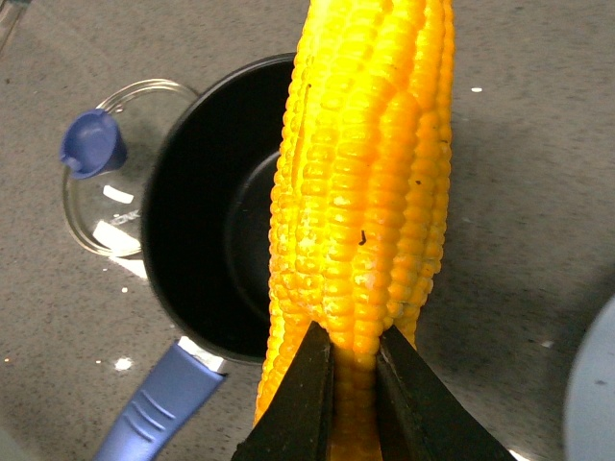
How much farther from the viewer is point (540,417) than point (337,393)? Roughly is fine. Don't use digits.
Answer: five inches
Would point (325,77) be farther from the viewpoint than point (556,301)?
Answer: no
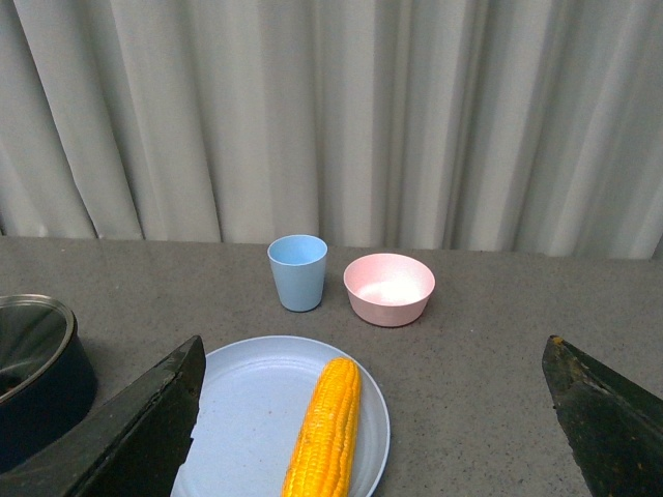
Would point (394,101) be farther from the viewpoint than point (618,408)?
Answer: yes
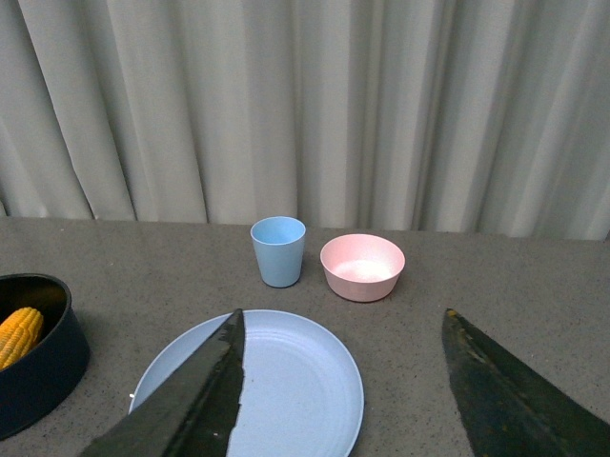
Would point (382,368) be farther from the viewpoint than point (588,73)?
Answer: no
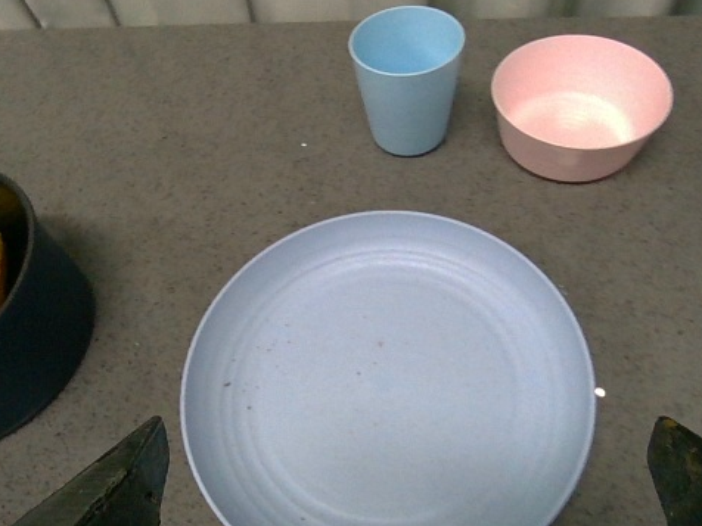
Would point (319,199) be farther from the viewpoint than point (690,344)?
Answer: yes
